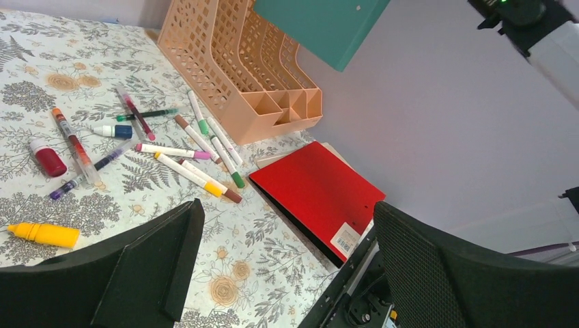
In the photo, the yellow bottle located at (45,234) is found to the left of the gripper.
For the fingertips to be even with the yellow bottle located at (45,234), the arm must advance 62 mm.
